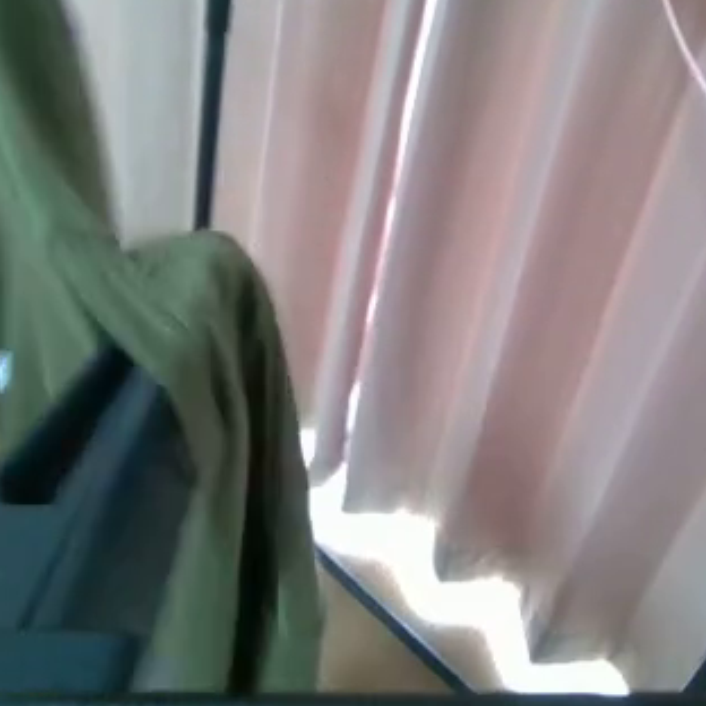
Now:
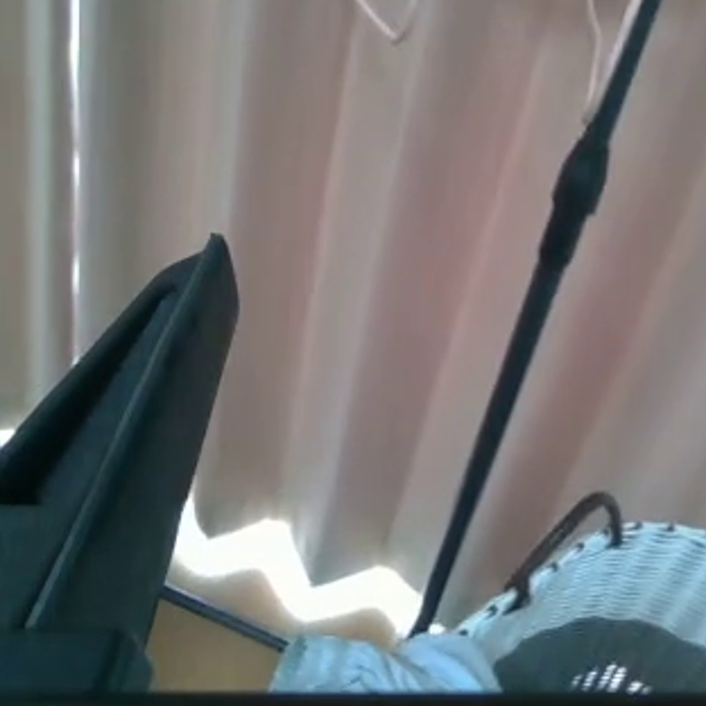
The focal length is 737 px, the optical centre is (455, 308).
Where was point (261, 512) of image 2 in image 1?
[493, 569]
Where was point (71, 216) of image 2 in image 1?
[378, 255]
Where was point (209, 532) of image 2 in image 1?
[441, 577]
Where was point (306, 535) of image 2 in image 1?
[535, 607]
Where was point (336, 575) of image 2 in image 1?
[557, 657]
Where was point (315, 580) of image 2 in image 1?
[535, 656]
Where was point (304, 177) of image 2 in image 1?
[604, 254]
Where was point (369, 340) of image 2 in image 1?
[640, 430]
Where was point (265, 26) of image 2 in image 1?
[594, 101]
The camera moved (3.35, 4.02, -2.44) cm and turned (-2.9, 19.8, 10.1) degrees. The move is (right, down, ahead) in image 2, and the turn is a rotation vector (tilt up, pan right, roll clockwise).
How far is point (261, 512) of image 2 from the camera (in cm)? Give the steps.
Match in image 1: (493, 569)
Lens distortion: small
With the camera's turn undone = (493, 569) rotated by (2.9, -19.8, -10.1) degrees = (279, 547)
Parallax in y = 547 − 512 = 35 px
Pixels from centre = 547 − 308 = 239 px
Depth = (focal length × move down − pixels from centre × move ahead) ÷ parallax = (737 × 4.02 − 239 × (-2.44)) ÷ 35 = (2962.74 − (-583.16)) ÷ 35 = 3545.9 ÷ 35 = 101.3 cm
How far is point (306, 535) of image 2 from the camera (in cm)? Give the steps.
Match in image 1: (535, 607)
Lens distortion: small
With the camera's turn undone = (535, 607) rotated by (2.9, -19.8, -10.1) degrees = (327, 571)
Parallax in y = 571 − 535 = 36 px
Pixels from centre = 571 − 308 = 263 px
Depth = (focal length × move down − pixels from centre × move ahead) ÷ parallax = (737 × 4.02 − 263 × (-2.44)) ÷ 36 = (2962.74 − (-641.72)) ÷ 36 = 3604.46 ÷ 36 = 100.1 cm
